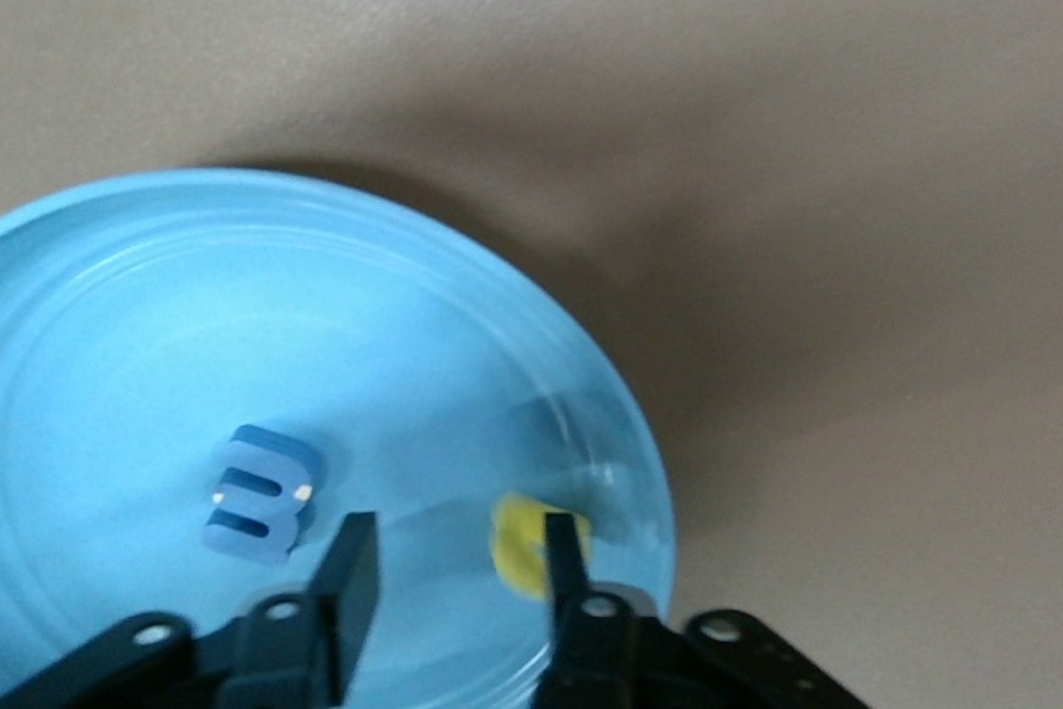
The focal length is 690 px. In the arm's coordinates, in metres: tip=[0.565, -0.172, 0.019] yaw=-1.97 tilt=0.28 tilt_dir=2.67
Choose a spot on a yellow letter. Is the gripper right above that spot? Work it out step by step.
Yellow letter: pixel (527, 548)
Going straight down, the gripper lands at: (463, 504)
Gap right in the image ≈ 0.017 m
Gap up in the image ≈ -0.011 m
Image right, in the arm's axes = (cos(yaw), sin(yaw)) = (cos(-1.97), sin(-1.97)) = (-0.389, -0.921)
Image up, in the arm's axes = (-sin(yaw), cos(yaw)) = (0.921, -0.389)
Move = gap right × image right + gap up × image up = 0.017 × (-0.389, -0.921) + (-0.011) × (0.921, -0.389) = (-0.017, -0.011) m
Target = tip + move = (0.565, -0.172) + (-0.017, -0.011) = (0.548, -0.183) m
Length of the move = √((-0.017)² + (-0.011)²) = 0.02025 m
Lined up (within 0.02 m)? 0.02025 ≥ 0.02, so no
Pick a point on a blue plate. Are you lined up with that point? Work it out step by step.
Blue plate: pixel (89, 319)
Going straight down, the gripper lands at: (463, 504)
Gap right in the image ≈ -0.088 m
Gap up in the image ≈ 0.053 m
Image right, in the arm's axes = (cos(yaw), sin(yaw)) = (cos(-1.97), sin(-1.97)) = (-0.389, -0.921)
Image up, in the arm's axes = (-sin(yaw), cos(yaw)) = (0.921, -0.389)
Move = gap right × image right + gap up × image up = -0.088 × (-0.389, -0.921) + 0.053 × (0.921, -0.389) = (0.083, 0.060) m
Target = tip + move = (0.565, -0.172) + (0.083, 0.060) = (0.648, -0.112) m
Length of the move = √(0.083² + 0.060²) = 0.102 m
Lined up (within 0.02 m)? 0.102 ≥ 0.02, so no
